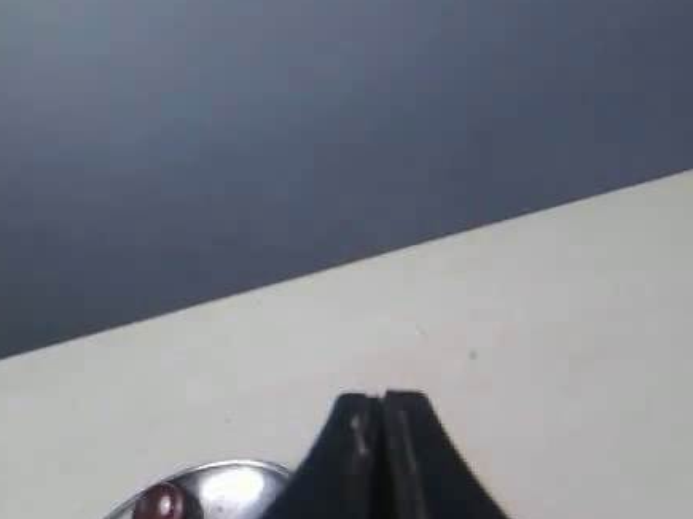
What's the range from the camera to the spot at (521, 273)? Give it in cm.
64.7 centimeters.
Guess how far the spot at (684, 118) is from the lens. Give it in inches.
34.6 inches.
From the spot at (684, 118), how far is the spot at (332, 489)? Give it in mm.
899 millimeters.
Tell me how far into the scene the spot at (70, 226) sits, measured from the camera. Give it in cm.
106.9 centimeters.
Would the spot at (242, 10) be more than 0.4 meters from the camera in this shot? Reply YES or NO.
YES.
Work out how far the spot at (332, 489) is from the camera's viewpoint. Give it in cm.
8.8 centimeters.
